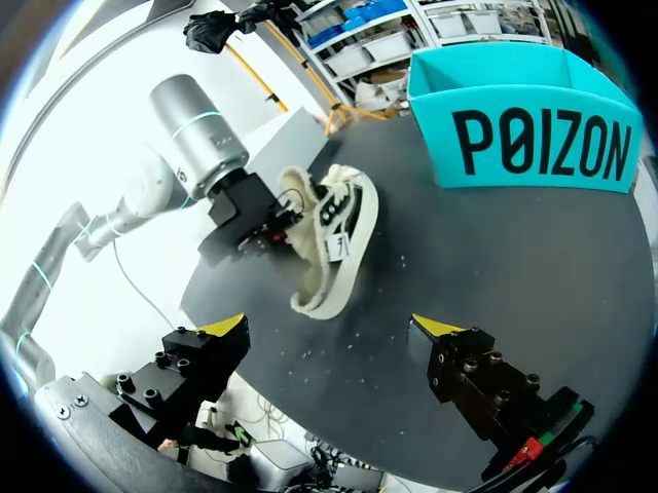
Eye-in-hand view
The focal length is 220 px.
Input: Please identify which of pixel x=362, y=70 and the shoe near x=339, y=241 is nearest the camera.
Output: shoe near x=339, y=241
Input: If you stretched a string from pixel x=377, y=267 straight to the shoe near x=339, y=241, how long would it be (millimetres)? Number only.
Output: 65
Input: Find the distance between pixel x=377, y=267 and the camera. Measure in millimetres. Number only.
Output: 294
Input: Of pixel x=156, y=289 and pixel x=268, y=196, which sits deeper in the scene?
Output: pixel x=156, y=289
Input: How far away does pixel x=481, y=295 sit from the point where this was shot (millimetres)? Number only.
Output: 194
